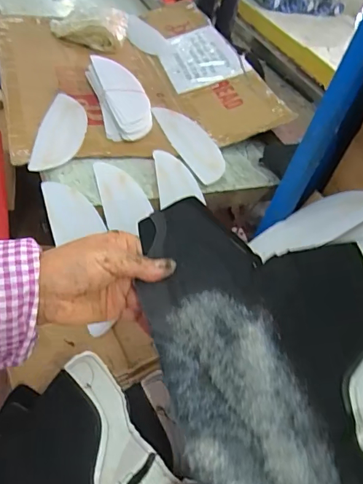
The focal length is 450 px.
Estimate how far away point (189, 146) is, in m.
0.764
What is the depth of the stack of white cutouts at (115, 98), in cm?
80.4
